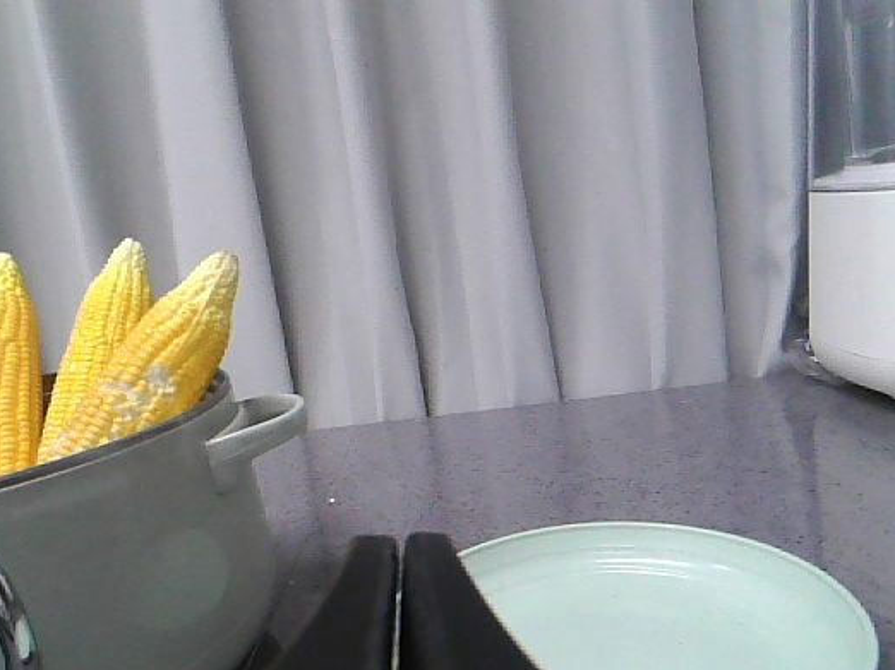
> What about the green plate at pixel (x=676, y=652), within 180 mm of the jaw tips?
No
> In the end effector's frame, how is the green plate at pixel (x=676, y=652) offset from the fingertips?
118 mm to the right, 166 mm down, 197 mm forward
